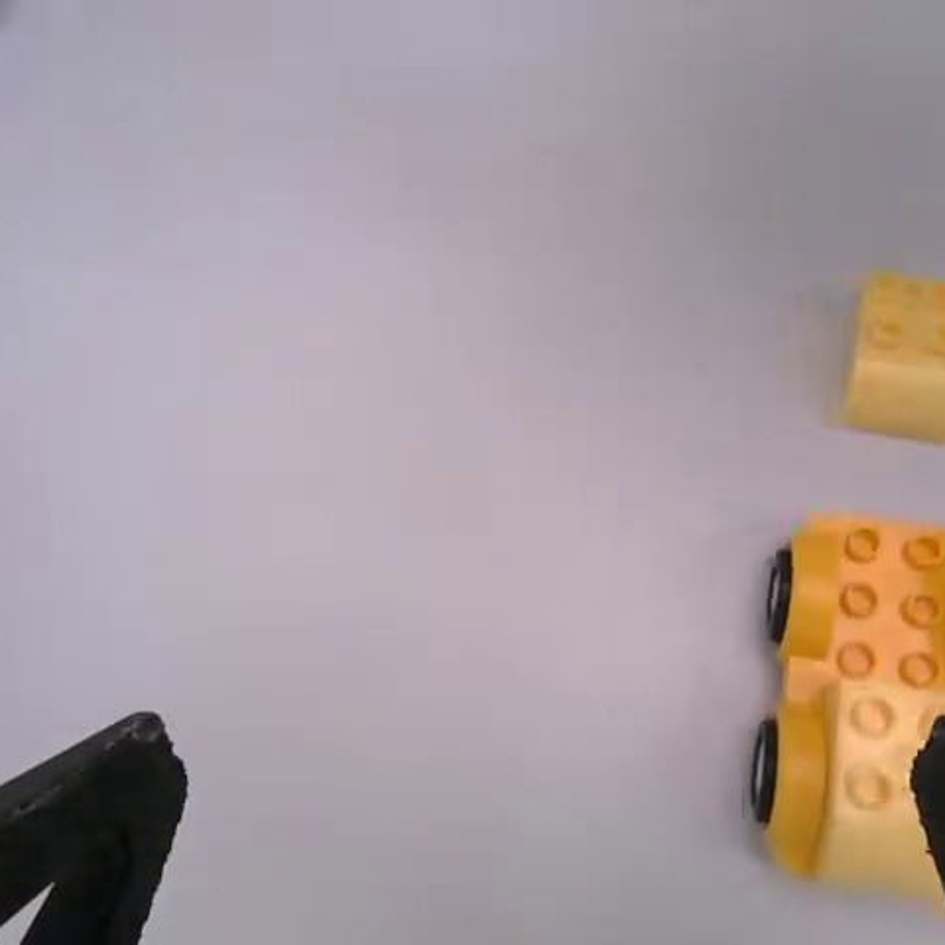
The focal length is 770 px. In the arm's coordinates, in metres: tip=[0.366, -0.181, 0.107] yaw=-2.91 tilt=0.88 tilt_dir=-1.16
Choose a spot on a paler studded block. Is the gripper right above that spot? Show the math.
Paler studded block: at (873, 756)
Where the gripper would land: (646, 784)
Gap right in the picture ≈ 0.057 m
Gap up in the picture ≈ 0.005 m
Picture right, in the arm's axes = (cos(yaw), sin(yaw)) = (cos(-2.91), sin(-2.91)) = (-0.973, -0.230)
Picture up, in the arm's axes = (-sin(yaw), cos(yaw)) = (0.230, -0.973)
Move = gap right × picture right + gap up × picture up = 0.057 × (-0.973, -0.230) + 0.005 × (0.230, -0.973) = (-0.054, -0.018) m
Target = tip + move = (0.366, -0.181) + (-0.054, -0.018) = (0.312, -0.199) m
Distance to move = √((-0.054)² + (-0.018)²) = 0.057 m
Lined up (within 0.02 m)? 0.057 ≥ 0.02, so no
